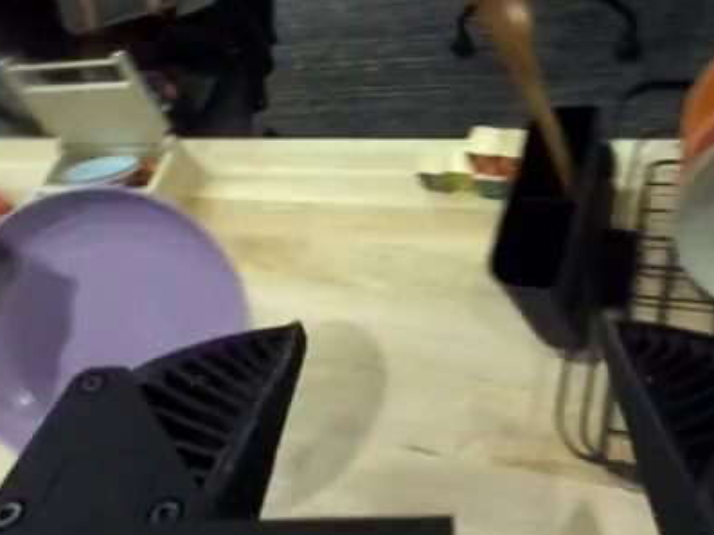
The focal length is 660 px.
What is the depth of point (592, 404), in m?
0.493
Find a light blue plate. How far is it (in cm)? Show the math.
Location: (101, 170)
Edge pixels: (63, 174), (138, 165)
Size in the image = √((138 − 63)² + (174 − 165)²) = 76 px
True size ≈ 8.8 cm
Distance from the camera = focal length × true size / size in the image = 660 × 8.8 / 76 = 76.4 cm
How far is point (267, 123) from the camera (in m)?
2.200
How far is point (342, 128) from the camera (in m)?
2.080
